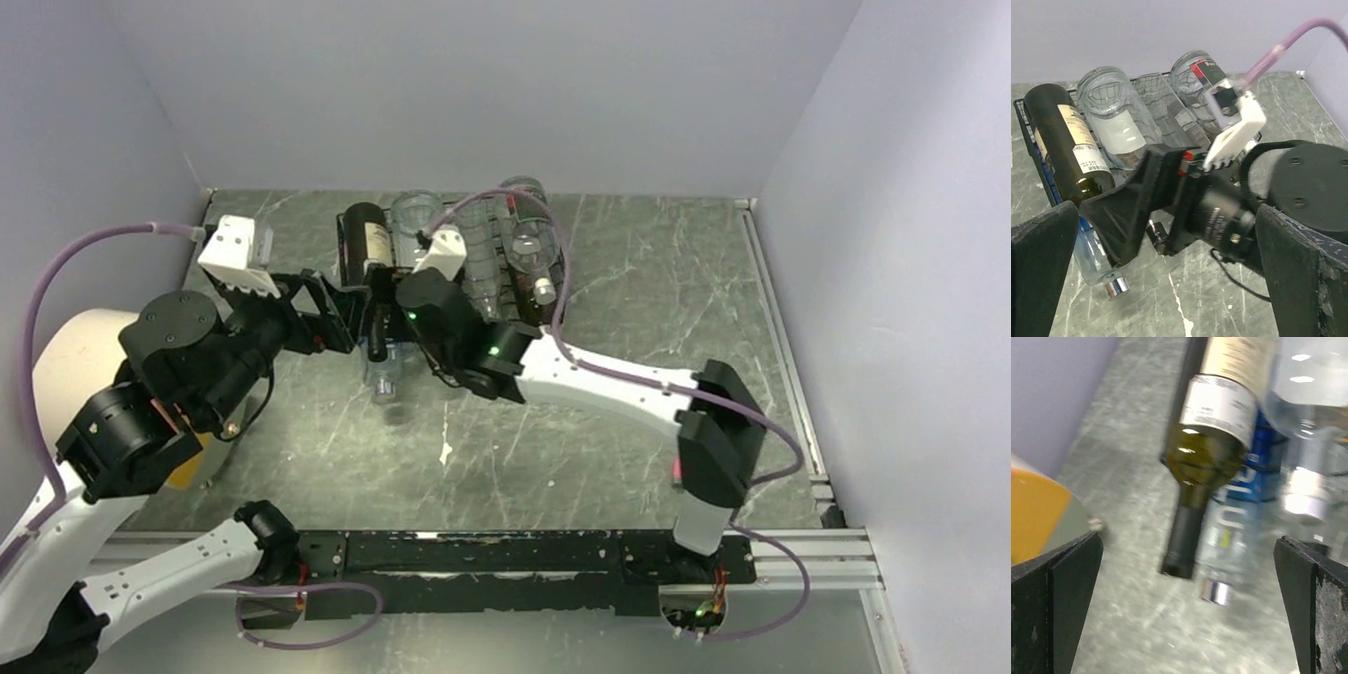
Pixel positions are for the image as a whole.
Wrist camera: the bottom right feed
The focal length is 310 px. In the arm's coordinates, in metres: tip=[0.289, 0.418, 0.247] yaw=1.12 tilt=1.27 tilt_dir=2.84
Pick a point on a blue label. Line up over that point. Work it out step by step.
Blue label: pixel (1259, 450)
Spot straight below the gripper: (1284, 587)
Error right in the picture ≈ 0.002 m
Error up in the picture ≈ 0.136 m
Picture right, in the arm's axes = (cos(yaw), sin(yaw)) = (cos(1.12), sin(1.12)) = (0.436, 0.900)
Picture up, in the arm's axes = (-sin(yaw), cos(yaw)) = (-0.900, 0.436)
Move = error right * picture right + error up * picture up = 0.002 * (0.436, 0.900) + 0.136 * (-0.900, 0.436) = (-0.122, 0.061) m
New position = tip + move = (0.289, 0.418) + (-0.122, 0.061) = (0.167, 0.479) m
Length of the move = sqrt((-0.122)^2 + 0.061^2) = 0.136 m
Lined up already (within 0.02 m)? 0.136 >= 0.02, so no
